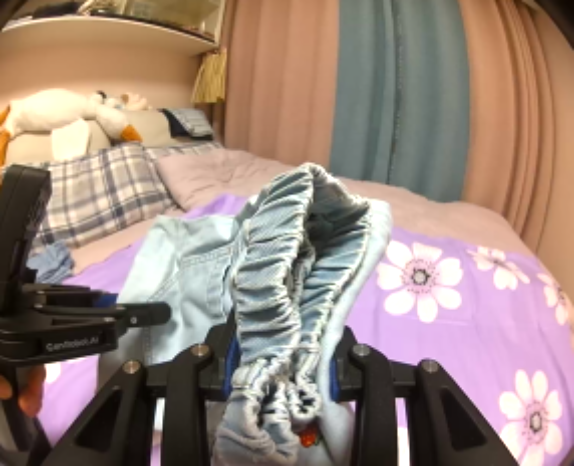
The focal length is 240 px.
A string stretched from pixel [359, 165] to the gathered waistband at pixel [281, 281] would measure 132 cm.
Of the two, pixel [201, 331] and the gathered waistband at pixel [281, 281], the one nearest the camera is the gathered waistband at pixel [281, 281].
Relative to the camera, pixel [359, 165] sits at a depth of 126 cm.
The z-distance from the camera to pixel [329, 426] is 6 cm.
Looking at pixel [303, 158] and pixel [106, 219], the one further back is pixel [303, 158].
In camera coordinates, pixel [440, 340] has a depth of 34 cm.
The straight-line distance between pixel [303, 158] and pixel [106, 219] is 115 cm.
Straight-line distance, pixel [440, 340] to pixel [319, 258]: 40 cm.
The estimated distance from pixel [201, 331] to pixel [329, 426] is 11 cm.
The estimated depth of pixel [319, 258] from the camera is 11 cm.
